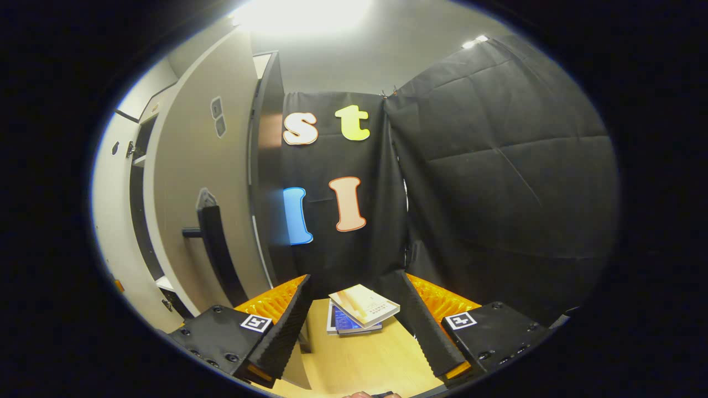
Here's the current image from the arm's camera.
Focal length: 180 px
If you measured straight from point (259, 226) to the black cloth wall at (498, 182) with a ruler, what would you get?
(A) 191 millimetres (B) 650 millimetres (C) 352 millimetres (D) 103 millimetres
B
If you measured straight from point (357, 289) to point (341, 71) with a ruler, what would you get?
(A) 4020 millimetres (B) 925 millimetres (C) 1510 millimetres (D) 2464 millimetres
C
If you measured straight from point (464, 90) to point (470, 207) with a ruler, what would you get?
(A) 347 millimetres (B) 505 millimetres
B
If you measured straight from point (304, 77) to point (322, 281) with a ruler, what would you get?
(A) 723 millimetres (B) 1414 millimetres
B
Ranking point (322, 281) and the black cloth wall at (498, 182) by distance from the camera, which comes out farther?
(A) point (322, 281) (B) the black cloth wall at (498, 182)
A
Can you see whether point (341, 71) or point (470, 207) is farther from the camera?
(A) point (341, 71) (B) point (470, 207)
A
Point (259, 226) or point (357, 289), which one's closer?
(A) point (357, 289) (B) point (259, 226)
B
